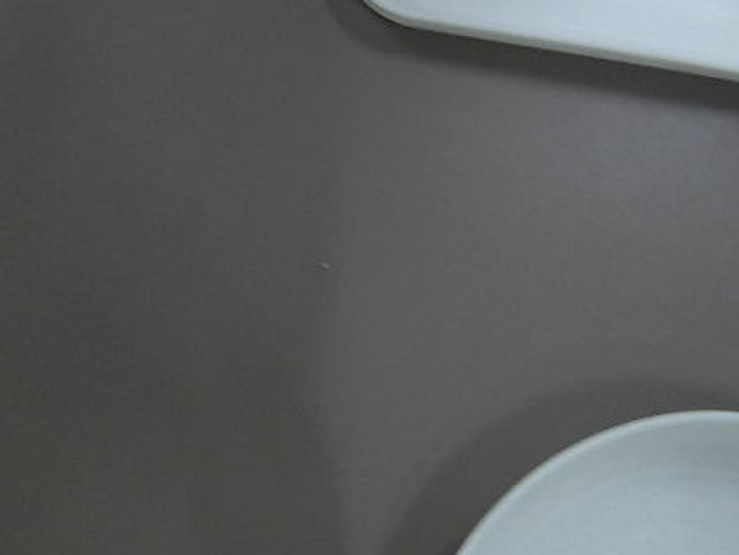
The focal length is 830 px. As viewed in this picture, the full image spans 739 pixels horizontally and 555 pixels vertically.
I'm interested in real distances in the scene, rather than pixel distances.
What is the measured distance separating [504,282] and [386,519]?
0.09 m

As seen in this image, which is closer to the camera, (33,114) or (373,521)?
(373,521)

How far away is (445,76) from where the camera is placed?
32.4cm

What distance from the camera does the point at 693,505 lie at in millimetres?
276

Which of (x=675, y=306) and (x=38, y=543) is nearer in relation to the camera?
(x=38, y=543)

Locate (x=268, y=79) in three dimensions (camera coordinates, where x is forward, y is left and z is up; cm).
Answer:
(32.1, 3.8, 7.4)

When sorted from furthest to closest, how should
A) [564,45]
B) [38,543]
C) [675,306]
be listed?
[564,45]
[675,306]
[38,543]

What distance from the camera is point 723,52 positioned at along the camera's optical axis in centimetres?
32.8

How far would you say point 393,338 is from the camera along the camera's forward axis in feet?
0.97

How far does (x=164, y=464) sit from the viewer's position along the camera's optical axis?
281mm

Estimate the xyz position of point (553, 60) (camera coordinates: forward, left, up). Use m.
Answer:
(0.328, -0.072, 0.085)

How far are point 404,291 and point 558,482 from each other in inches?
3.39

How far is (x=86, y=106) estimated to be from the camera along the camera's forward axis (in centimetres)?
31.6

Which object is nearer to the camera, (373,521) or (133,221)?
(373,521)

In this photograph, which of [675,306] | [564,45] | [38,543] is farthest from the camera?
[564,45]

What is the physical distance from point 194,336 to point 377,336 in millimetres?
63

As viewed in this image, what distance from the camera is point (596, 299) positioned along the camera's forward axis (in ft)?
0.99

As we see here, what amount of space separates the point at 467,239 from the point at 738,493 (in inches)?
5.12

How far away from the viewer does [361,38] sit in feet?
1.07

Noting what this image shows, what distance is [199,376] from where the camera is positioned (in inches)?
11.40

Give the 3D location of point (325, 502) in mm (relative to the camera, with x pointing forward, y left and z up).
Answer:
(279, 15, -76)

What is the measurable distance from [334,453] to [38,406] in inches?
3.93
